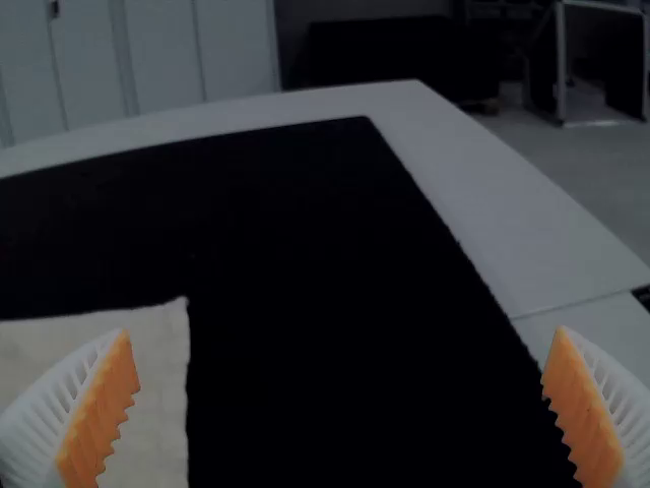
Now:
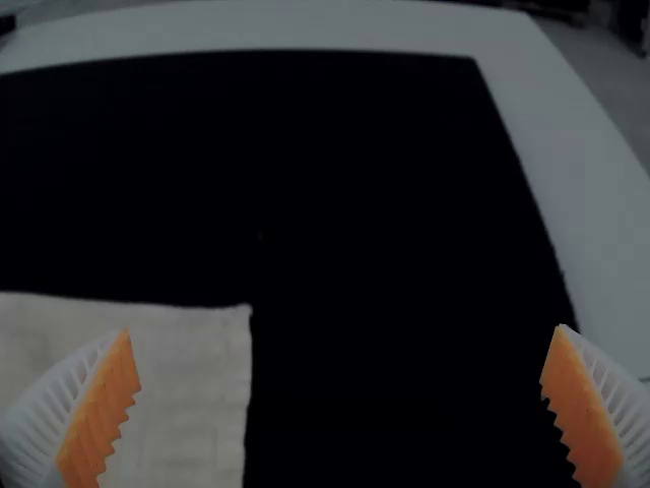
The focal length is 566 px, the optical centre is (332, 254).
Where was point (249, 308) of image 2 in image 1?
[186, 300]
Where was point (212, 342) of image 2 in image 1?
[157, 324]
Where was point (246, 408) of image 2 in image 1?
[189, 361]
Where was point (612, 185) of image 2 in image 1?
[504, 178]
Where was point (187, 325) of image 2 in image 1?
[136, 319]
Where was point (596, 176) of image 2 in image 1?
[488, 175]
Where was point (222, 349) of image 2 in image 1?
[166, 327]
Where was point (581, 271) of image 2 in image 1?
[481, 235]
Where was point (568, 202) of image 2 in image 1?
[462, 196]
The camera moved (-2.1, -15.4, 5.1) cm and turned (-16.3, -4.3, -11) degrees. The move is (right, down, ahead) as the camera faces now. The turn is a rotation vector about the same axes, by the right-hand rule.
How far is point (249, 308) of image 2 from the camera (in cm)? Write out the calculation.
Match in image 1: (186, 300)
Lens distortion: small
Without the rotation = (186, 300) rotated by (16.3, 4.3, 11) degrees = (237, 114)
Disparity in y = 114 - 308 = -194 px
Pixels from centre = 114 - 254 = -140 px
Depth = (focal length · move down - pixels from centre · move ahead) / disparity = (566 · (-15.4) - (-140) · 5.1) / (-194) = (-8716.4 - (-714)) / (-194) = -8002.4 / (-194) = 41.2 cm
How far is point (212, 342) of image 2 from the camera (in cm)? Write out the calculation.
Match in image 1: (157, 324)
Lens distortion: too large to triangulate
Depth by eye ≈ 38.6 cm
